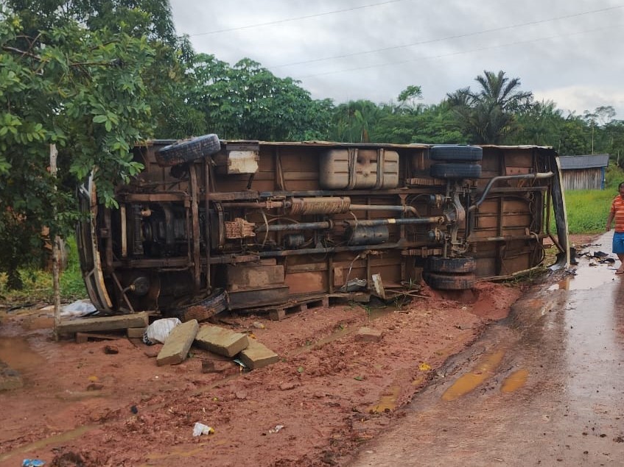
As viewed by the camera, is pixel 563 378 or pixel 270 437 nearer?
pixel 270 437

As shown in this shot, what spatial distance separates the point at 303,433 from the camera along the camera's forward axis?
4.68 metres

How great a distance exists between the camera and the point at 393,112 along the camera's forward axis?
1577 inches

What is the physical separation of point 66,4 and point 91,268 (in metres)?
10.3

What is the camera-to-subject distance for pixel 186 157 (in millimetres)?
7599

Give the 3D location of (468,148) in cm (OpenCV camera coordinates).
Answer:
(273, -148, 1005)

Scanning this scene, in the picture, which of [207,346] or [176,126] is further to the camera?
[176,126]

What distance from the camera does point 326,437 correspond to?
15.2 ft

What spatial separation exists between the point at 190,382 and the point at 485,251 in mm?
7249

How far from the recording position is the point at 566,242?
11.8 meters

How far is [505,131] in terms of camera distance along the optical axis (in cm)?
3950

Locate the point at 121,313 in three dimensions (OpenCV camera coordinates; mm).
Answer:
(-2606, 1101, 7864)

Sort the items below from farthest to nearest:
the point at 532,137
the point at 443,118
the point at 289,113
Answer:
the point at 532,137
the point at 443,118
the point at 289,113

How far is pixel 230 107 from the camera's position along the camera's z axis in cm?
1905

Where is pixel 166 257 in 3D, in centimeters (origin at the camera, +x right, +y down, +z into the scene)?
(-205, 34, 805)

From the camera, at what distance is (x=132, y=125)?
5.71 m

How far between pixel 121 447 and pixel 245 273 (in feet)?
14.3

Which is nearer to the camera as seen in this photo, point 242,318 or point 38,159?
point 38,159

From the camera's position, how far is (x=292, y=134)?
20276mm

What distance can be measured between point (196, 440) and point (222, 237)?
395 cm

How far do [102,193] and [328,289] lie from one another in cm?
492

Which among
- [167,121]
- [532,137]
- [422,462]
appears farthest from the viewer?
[532,137]

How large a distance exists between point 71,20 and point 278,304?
4860mm
